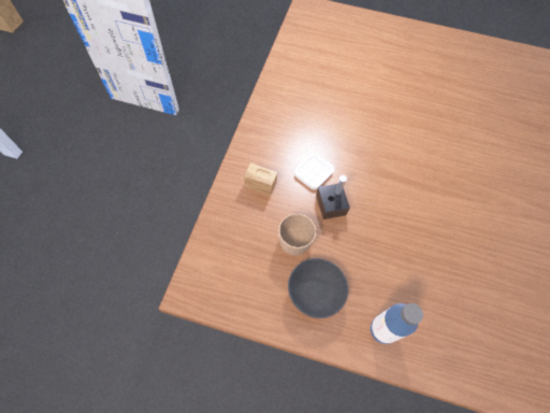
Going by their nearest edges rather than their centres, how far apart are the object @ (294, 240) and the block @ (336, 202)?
4 cm
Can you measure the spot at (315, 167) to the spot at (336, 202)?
12 cm
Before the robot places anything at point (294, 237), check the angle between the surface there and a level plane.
0 deg
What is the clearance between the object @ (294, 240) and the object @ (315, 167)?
10 cm
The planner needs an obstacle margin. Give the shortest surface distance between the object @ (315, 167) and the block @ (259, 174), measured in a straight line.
5 cm
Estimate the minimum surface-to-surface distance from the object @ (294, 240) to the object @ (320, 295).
2 cm
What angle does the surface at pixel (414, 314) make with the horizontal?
0 deg
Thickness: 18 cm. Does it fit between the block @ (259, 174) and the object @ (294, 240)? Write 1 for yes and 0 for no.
0
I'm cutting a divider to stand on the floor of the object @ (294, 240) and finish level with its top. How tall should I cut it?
5 cm
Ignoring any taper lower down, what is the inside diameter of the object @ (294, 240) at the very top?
7 cm
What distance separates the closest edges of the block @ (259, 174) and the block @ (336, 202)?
9 cm
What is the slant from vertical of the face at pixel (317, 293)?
90 deg
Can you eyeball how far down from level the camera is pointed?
62 deg
